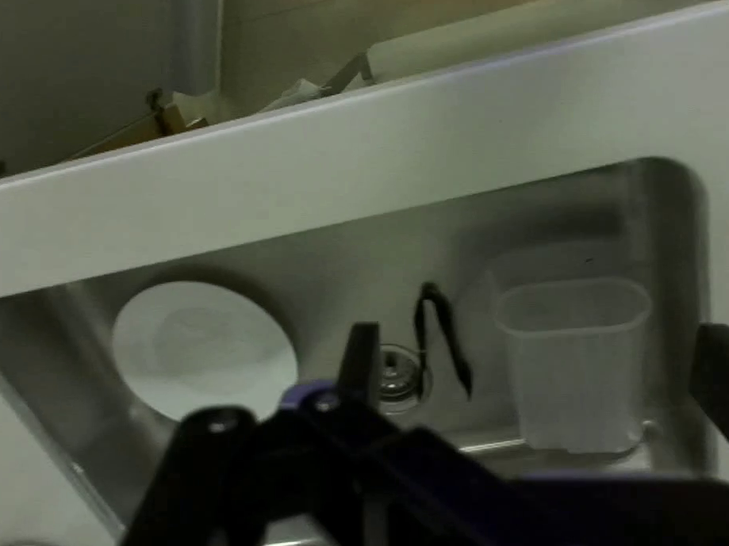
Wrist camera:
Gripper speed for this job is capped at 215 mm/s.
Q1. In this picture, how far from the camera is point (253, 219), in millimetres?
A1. 534 mm

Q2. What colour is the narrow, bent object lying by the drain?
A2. Black

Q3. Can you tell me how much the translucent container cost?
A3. No, I can't tell its price from a photo.

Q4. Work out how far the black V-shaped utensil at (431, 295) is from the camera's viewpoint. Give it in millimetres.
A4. 699 mm

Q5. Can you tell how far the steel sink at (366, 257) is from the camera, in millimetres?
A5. 686 mm

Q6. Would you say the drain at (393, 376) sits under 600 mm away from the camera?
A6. No

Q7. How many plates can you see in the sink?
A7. One

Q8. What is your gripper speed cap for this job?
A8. 215 mm/s

